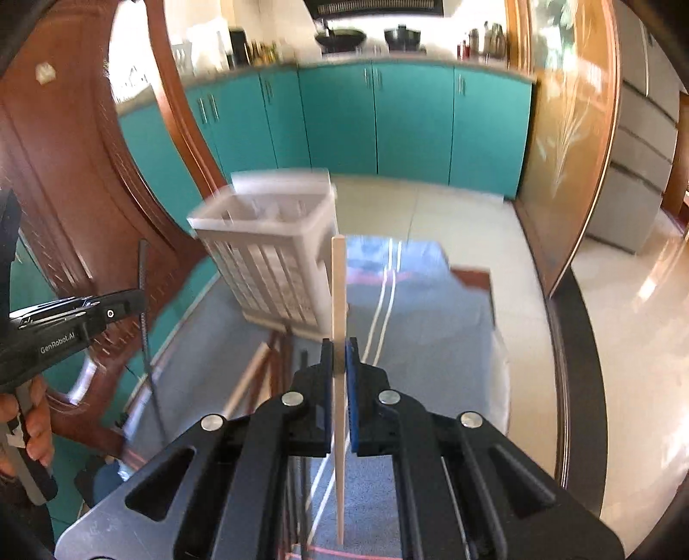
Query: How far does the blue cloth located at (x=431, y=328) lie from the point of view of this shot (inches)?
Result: ~10.9 inches
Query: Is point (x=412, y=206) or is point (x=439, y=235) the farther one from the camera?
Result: point (x=412, y=206)
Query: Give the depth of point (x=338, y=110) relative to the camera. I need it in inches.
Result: ~50.0 inches
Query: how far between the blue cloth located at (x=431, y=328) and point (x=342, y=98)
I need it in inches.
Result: ~55.3 inches
